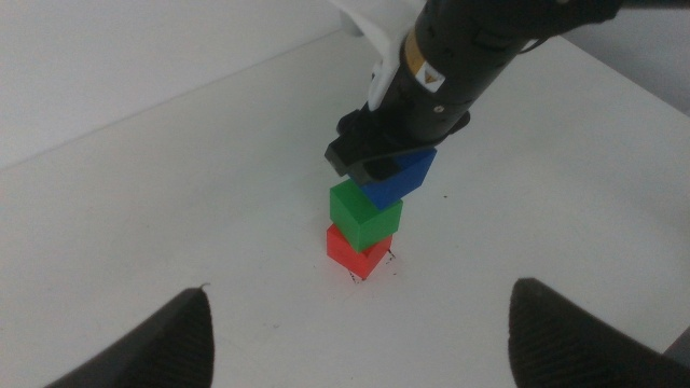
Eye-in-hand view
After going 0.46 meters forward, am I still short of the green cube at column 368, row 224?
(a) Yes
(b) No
b
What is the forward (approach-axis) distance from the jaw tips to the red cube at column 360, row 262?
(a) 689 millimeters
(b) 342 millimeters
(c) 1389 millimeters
b
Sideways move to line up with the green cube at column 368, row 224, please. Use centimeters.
right by 1.8 centimeters
